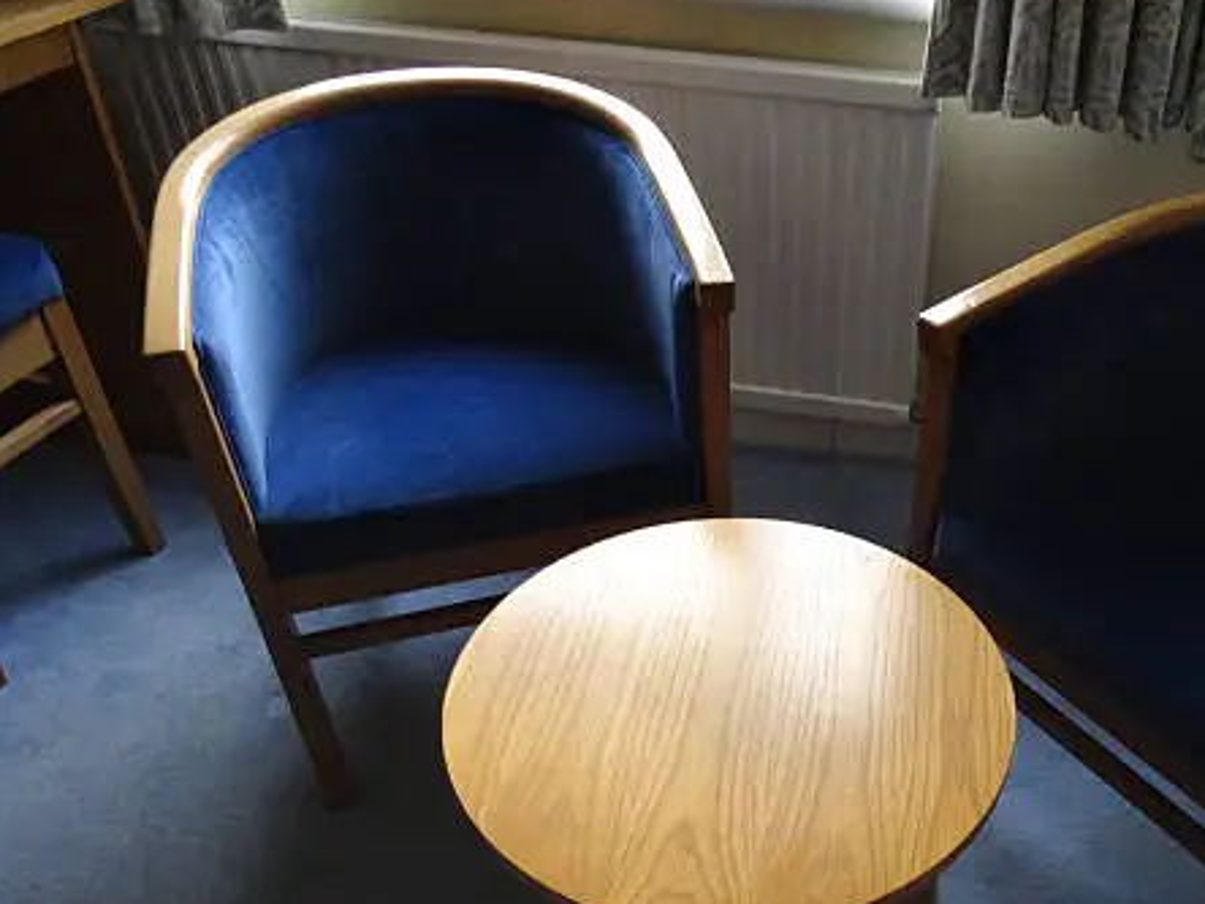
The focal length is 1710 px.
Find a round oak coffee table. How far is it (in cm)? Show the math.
Location: (731, 764)
Edges: (443, 715), (991, 802)
Apparent size = sqrt((991 - 443)**2 + (802 - 715)**2) = 555 px
Actual size ~ 50.3 cm
Distance from the camera = focal length * actual size / apparent size = 1710 * 50.3 / 555 = 155.0 cm
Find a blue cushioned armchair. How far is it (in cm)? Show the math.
Location: (435, 346)
Edges: (229, 547), (652, 128)
Apparent size = sqrt((652 - 229)**2 + (547 - 128)**2) = 595 px
Actual size ~ 69.0 cm
Distance from the camera = focal length * actual size / apparent size = 1710 * 69.0 / 595 = 198.3 cm
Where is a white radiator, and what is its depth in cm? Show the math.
Location: (736, 145)
Edges: (101, 31), (924, 259)
Apparent size = sqrt((924 - 101)**2 + (259 - 31)**2) = 854 px
Actual size ~ 117.5 cm
Distance from the camera = focal length * actual size / apparent size = 1710 * 117.5 / 854 = 235.3 cm
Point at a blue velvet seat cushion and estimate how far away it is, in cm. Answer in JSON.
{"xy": [1187, 617], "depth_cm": 171.1}
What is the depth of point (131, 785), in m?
2.063
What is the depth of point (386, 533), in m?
1.852
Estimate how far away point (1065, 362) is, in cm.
185.3
